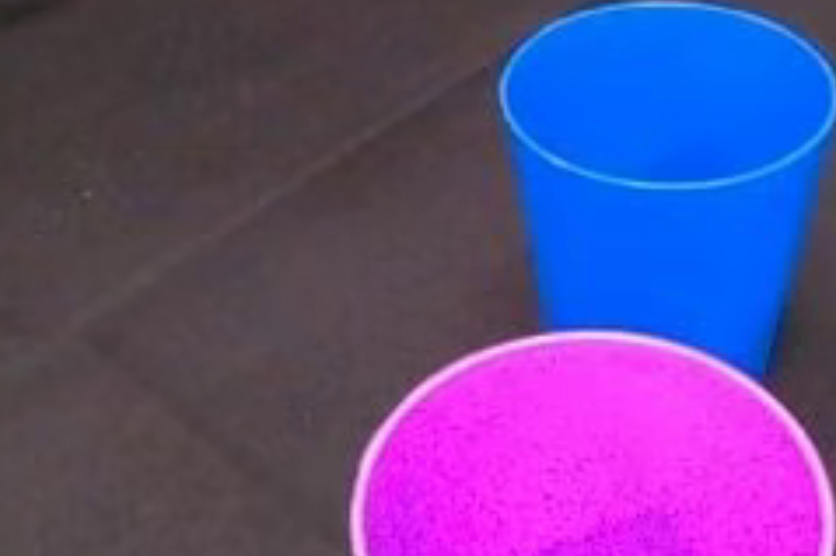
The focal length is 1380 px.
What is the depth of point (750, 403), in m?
0.196
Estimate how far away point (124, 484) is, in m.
0.293
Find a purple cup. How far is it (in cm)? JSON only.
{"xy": [589, 508], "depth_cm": 22.3}
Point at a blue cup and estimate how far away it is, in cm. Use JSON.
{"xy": [673, 127], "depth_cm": 30.2}
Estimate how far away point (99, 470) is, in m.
0.296
